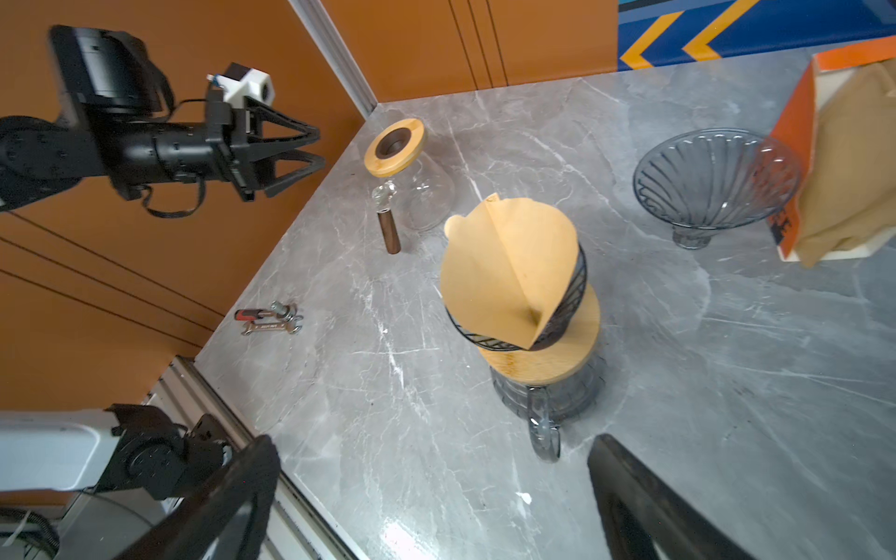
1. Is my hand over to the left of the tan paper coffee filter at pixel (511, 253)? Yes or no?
yes
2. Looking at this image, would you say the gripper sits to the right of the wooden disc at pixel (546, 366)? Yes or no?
no
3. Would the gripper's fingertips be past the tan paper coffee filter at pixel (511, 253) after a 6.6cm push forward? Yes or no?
no
